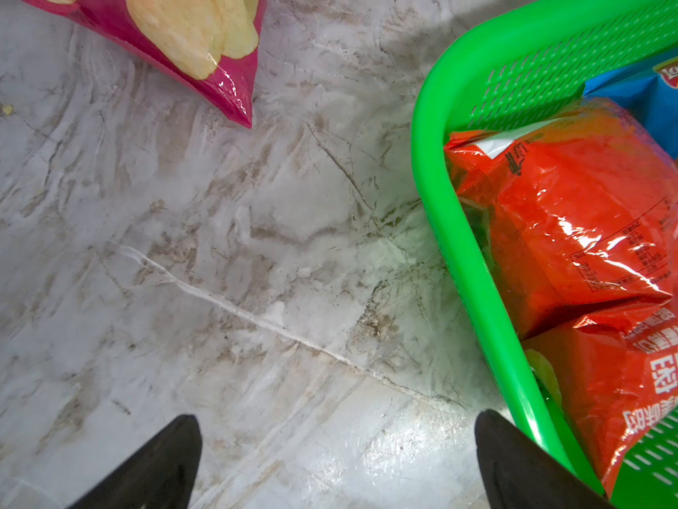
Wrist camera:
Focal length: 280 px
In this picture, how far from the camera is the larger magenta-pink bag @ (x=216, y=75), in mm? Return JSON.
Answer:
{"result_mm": 196}
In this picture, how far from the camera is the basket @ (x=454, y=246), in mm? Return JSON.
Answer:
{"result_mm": 136}
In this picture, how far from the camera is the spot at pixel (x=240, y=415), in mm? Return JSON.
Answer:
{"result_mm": 210}
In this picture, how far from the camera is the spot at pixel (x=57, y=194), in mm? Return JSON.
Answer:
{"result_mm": 229}
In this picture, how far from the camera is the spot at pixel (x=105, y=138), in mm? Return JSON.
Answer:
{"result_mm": 237}
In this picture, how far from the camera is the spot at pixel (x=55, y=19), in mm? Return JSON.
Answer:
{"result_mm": 250}
